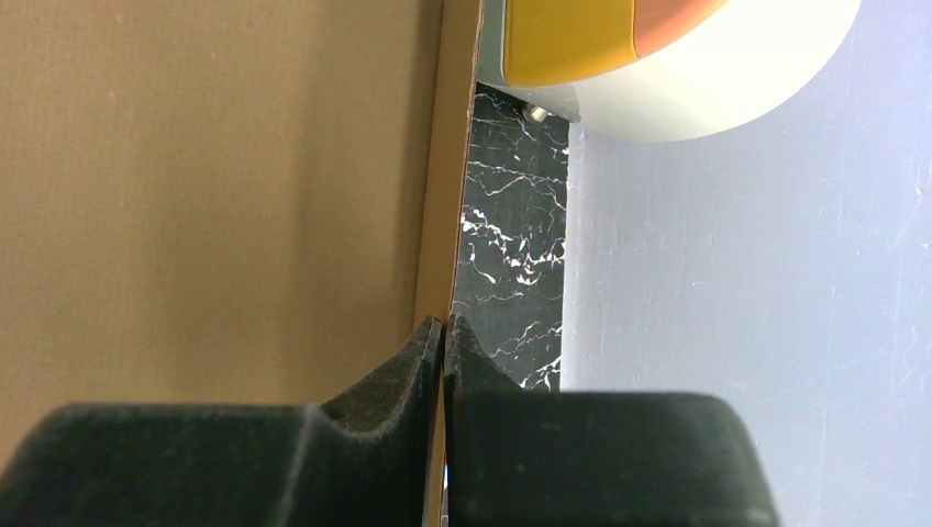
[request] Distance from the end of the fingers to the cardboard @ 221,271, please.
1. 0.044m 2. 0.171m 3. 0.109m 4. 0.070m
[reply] 3
